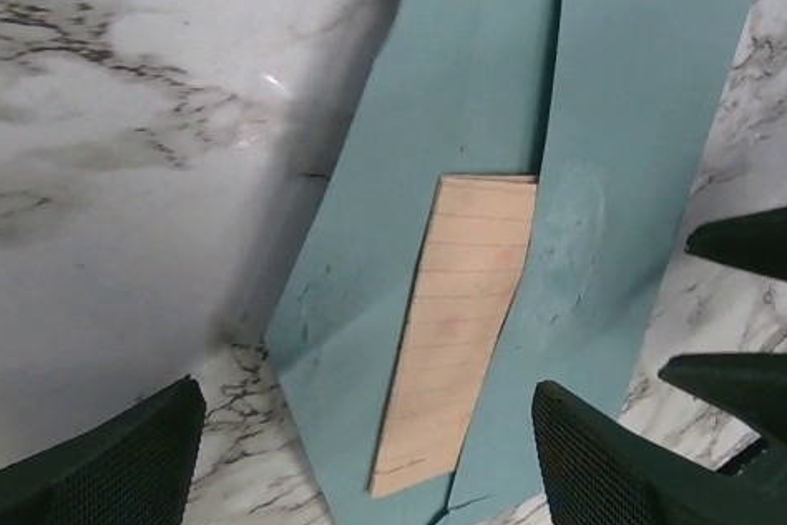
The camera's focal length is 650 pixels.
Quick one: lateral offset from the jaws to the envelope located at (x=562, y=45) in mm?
right: 51 mm
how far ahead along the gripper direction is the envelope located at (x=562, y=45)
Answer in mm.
83 mm
